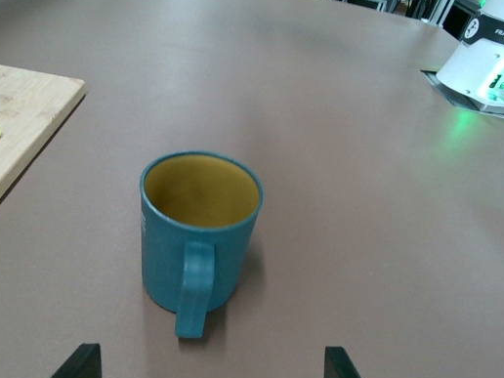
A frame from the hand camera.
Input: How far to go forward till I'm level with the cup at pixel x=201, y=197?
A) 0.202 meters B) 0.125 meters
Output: B
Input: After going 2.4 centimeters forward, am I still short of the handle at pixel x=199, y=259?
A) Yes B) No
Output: A
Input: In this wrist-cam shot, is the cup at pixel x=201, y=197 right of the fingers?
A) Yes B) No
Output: B
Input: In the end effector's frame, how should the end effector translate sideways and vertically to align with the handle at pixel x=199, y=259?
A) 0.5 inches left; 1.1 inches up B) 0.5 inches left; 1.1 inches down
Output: A
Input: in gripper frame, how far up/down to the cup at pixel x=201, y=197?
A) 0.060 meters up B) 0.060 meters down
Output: A
